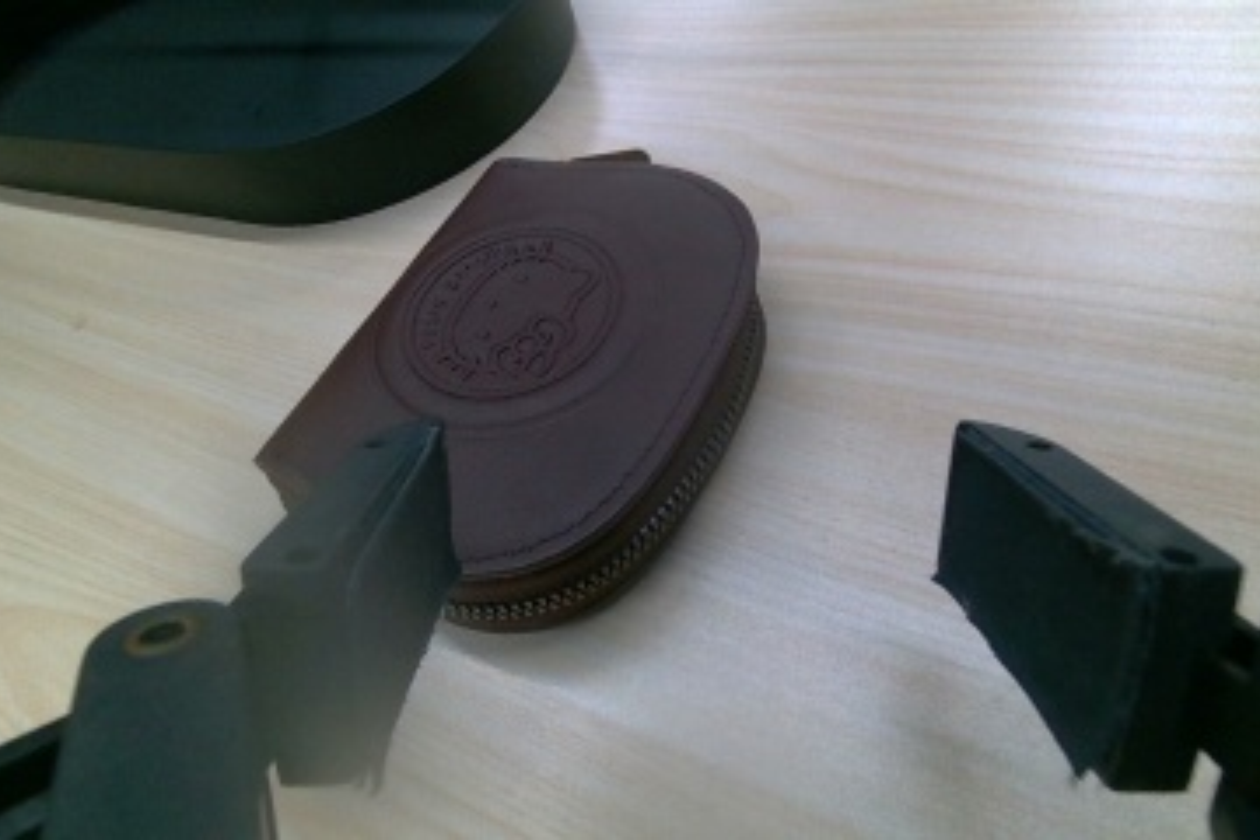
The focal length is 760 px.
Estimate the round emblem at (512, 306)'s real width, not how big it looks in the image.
Roughly 46 mm.
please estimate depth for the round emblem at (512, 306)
Roughly 163 mm from the viewpoint.
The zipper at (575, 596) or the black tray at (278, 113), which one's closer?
The zipper is closer to the camera.
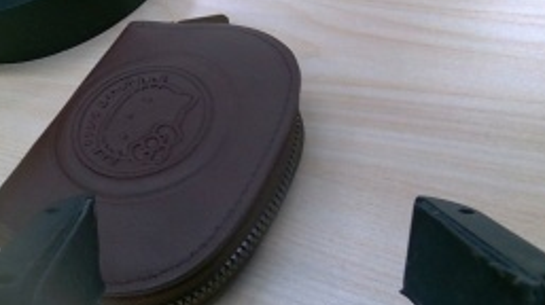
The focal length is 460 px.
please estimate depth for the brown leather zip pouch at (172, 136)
Roughly 146 mm from the viewpoint.
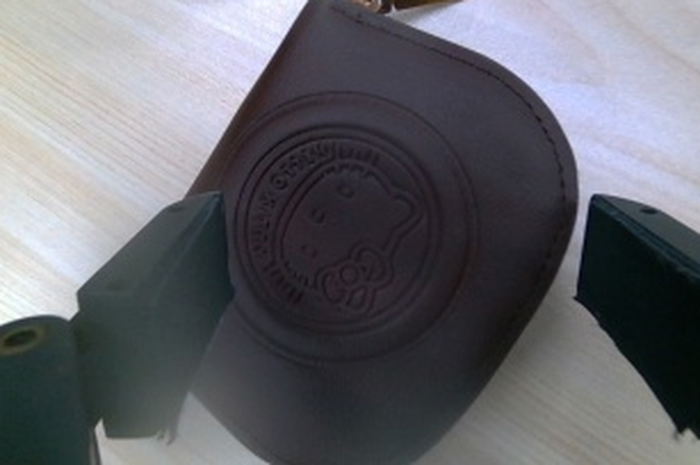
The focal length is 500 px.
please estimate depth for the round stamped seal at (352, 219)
Roughly 116 mm from the viewpoint.
